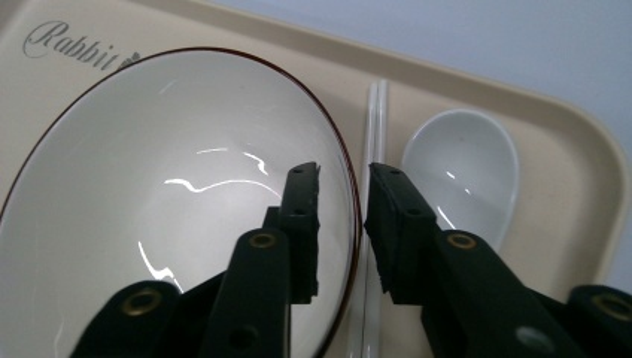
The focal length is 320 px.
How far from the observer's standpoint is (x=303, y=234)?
76 millimetres

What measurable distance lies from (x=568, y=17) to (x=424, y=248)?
0.491ft

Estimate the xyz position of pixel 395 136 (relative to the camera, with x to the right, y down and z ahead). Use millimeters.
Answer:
(37, -20, 148)

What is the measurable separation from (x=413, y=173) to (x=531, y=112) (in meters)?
0.057

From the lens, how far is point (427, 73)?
14.5 centimetres

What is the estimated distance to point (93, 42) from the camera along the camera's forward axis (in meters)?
0.209

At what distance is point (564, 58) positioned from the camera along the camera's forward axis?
0.144 m

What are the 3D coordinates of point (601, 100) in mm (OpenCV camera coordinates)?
(122, -34, 136)

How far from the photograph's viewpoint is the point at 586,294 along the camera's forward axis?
0.059 metres

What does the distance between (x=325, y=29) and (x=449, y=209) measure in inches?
4.51

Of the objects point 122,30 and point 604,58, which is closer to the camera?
point 604,58

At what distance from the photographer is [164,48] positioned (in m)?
0.193

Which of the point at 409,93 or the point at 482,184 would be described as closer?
the point at 482,184

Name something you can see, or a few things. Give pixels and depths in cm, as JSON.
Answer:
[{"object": "white spoon", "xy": [467, 163], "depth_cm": 12.3}, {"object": "white bowl", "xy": [172, 185], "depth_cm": 16.1}]

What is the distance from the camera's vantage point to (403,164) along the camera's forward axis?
12.8 cm

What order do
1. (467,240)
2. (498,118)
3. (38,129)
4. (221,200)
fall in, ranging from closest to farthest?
(467,240)
(498,118)
(221,200)
(38,129)

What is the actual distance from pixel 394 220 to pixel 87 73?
0.219 metres

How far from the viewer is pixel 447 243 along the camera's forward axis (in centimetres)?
7.1
